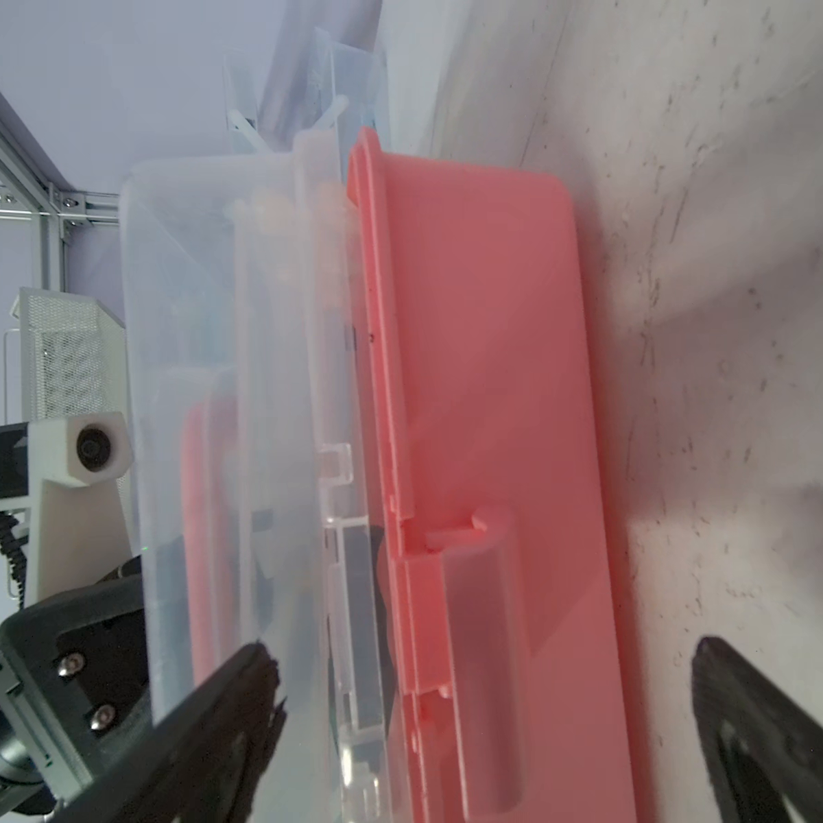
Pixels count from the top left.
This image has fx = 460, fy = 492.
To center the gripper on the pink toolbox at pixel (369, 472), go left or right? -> left
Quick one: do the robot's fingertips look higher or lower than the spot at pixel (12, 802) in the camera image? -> higher
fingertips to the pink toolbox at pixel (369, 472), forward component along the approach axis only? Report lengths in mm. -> 43 mm
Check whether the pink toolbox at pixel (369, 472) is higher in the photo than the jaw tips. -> yes
